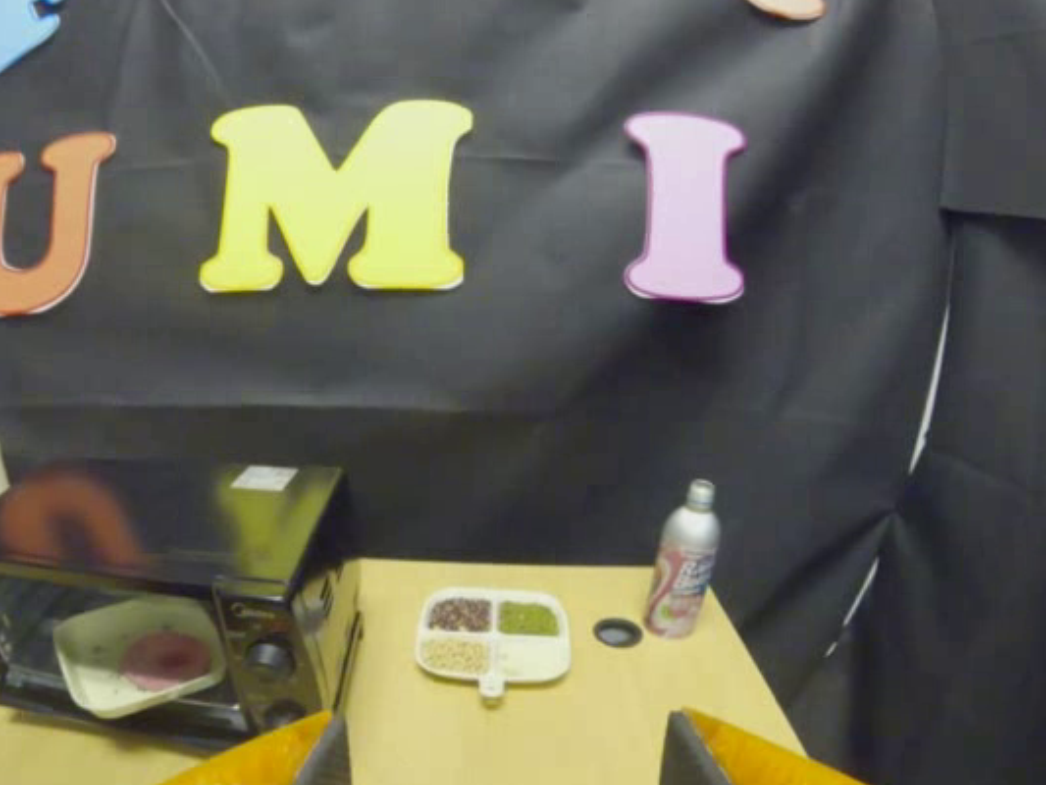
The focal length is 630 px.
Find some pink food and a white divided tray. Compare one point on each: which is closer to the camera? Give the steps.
Pink food: at (165, 658), depth ~ 46.9 cm
White divided tray: at (523, 658), depth ~ 60.6 cm
Depths: 46.9 < 60.6
Closer to the camera: pink food
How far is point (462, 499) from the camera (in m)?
0.825
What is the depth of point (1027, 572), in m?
0.587
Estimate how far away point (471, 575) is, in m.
0.787
